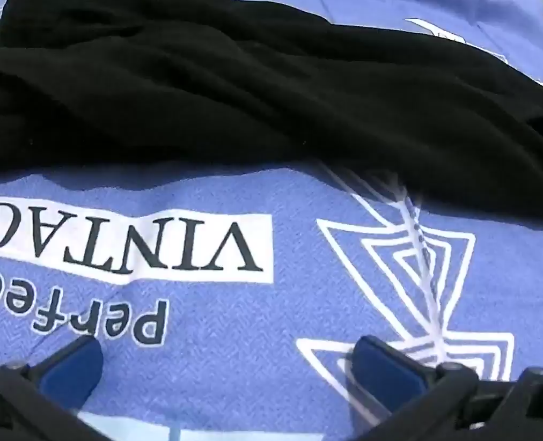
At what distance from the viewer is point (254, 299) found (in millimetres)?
151

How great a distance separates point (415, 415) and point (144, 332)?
98 mm

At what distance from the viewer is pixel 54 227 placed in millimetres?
157

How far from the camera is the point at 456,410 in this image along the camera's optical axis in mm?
77

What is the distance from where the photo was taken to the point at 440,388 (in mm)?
83

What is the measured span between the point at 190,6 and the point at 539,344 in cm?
26.9

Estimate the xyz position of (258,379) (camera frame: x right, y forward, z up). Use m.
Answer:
(-0.004, 0.130, -0.054)

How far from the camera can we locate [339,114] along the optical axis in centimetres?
19.5

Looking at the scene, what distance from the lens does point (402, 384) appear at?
104mm

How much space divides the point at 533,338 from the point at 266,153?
0.529 ft

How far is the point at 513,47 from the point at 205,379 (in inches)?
23.61

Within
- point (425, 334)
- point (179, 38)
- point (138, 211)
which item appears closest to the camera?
point (425, 334)

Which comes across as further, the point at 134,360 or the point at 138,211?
the point at 138,211

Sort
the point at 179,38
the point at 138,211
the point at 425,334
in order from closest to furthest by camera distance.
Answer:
the point at 425,334
the point at 138,211
the point at 179,38

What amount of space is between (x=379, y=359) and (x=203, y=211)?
100mm

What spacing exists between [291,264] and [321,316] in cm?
2.6

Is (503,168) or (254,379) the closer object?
(254,379)

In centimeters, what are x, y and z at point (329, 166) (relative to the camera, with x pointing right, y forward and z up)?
(3.1, 21.2, 2.9)

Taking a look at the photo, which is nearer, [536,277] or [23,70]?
[23,70]

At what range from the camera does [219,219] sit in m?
0.176

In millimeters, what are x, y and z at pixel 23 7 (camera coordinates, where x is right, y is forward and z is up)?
(-154, 195, 141)

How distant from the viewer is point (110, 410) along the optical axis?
4.41 inches

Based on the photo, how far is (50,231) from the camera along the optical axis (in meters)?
0.156
